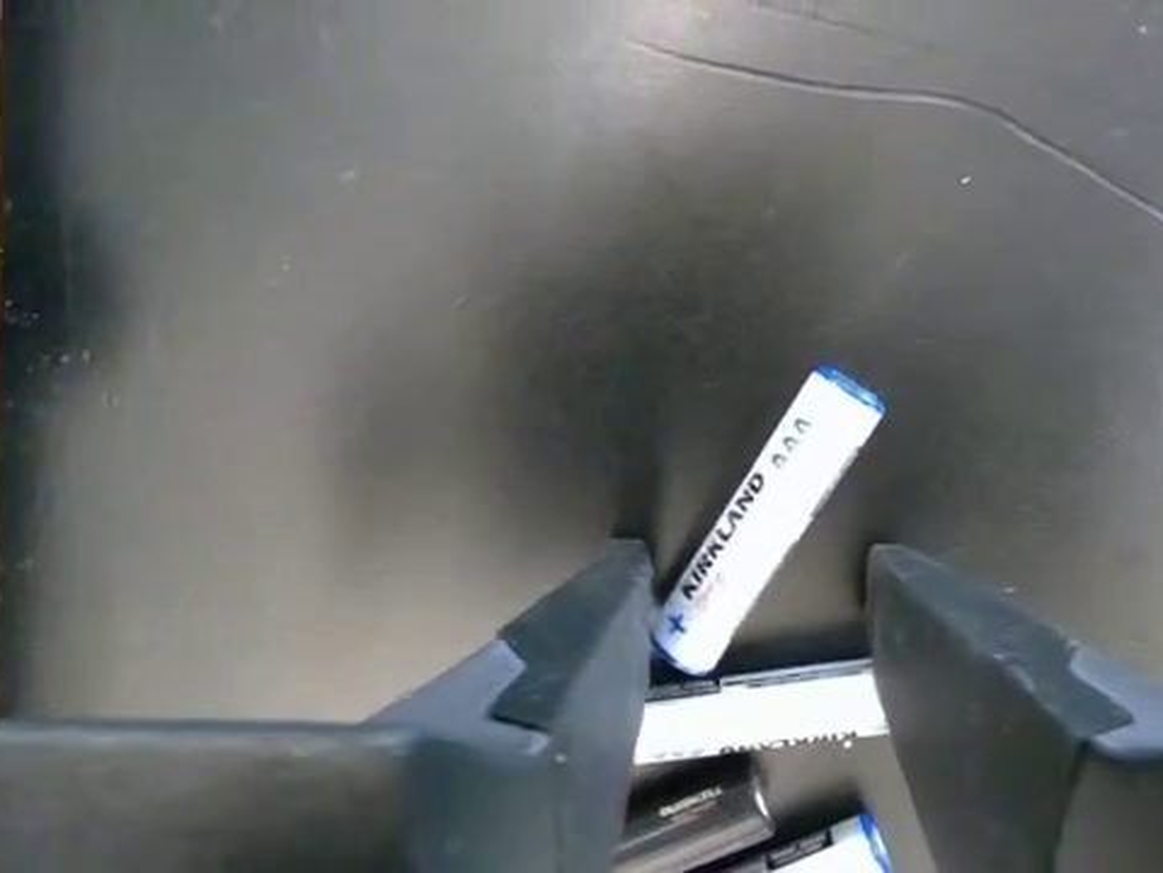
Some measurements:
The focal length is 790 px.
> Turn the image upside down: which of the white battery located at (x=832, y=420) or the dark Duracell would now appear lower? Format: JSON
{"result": "the white battery"}
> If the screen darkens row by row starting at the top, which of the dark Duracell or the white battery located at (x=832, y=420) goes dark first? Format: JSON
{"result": "the white battery"}
